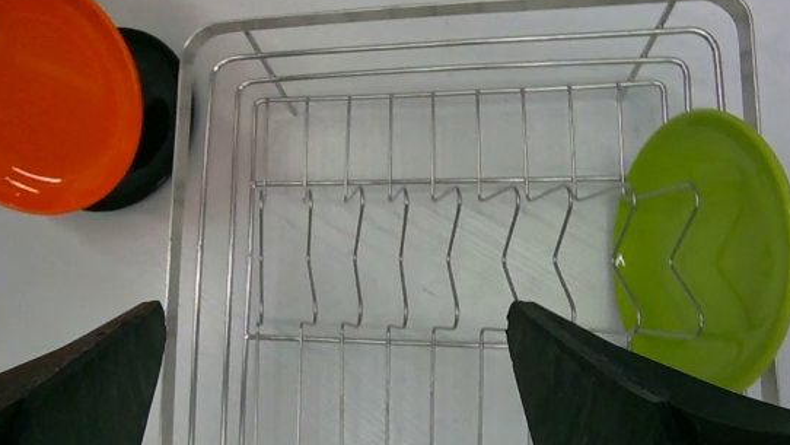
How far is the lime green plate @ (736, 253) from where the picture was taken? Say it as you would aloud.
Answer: twenty-six centimetres
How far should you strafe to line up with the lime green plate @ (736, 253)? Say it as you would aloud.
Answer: right by nineteen centimetres
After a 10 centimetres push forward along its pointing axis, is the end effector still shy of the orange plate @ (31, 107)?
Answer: yes
